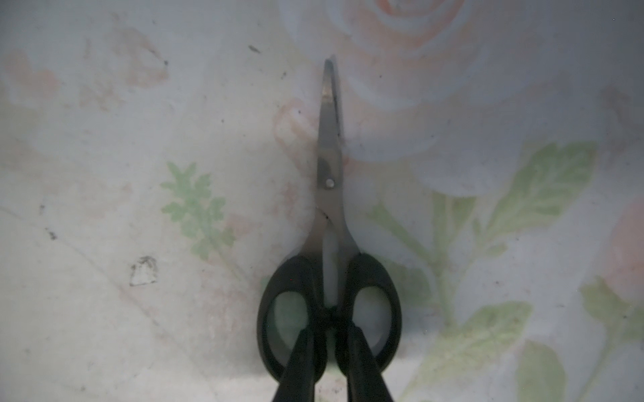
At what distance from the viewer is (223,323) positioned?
9.2 centimetres

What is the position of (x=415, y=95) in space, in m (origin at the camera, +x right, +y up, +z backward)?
(0.035, 0.039, -0.086)

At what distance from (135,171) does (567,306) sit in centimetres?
19.1

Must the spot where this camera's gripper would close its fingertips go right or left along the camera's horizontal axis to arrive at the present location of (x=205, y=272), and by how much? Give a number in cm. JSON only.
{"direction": "left", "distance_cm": 4.7}

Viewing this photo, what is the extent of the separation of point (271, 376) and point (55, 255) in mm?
92

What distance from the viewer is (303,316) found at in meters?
0.09

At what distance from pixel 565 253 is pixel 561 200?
23 millimetres

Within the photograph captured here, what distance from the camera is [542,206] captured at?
0.317 feet

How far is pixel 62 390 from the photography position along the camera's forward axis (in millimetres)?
91

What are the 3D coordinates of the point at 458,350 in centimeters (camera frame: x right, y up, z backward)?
(6.2, -6.2, -10.3)

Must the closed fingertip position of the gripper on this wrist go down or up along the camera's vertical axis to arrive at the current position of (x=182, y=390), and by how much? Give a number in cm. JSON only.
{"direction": "down", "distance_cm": 2.2}

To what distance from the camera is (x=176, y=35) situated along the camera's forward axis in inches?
3.02

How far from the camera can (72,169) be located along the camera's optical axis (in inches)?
3.15

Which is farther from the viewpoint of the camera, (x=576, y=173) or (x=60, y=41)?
(x=576, y=173)

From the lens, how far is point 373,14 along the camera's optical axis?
8.1 cm

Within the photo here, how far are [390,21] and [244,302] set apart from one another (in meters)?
0.11

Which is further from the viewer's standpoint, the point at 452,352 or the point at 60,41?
the point at 452,352

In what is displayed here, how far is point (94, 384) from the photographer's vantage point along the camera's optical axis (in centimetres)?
9.2

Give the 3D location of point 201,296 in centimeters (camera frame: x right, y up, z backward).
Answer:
(-4.9, -3.4, -9.0)

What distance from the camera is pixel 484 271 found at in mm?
99

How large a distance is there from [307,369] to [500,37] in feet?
0.42

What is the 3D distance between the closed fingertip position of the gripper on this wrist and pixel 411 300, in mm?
39

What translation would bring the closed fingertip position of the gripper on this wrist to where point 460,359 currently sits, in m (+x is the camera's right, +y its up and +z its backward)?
(0.062, -0.015, -0.009)

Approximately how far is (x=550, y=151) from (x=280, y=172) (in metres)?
0.11
